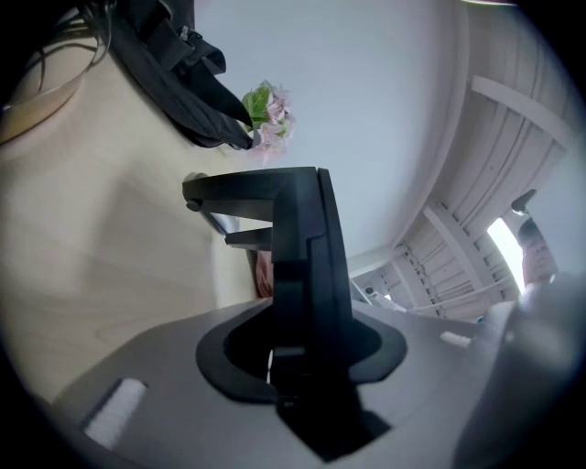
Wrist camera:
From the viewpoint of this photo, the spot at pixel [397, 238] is 210 centimeters away.
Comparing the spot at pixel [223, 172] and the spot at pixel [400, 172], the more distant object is the spot at pixel [400, 172].
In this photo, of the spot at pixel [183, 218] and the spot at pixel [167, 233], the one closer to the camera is the spot at pixel [167, 233].
